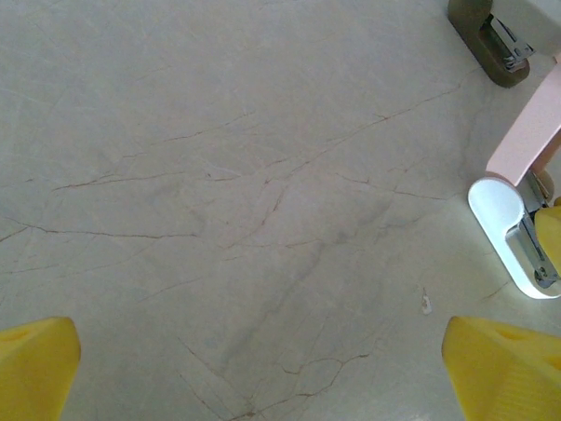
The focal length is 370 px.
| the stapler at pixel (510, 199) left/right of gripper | right |
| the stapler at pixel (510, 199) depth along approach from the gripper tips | 3.1 inches |
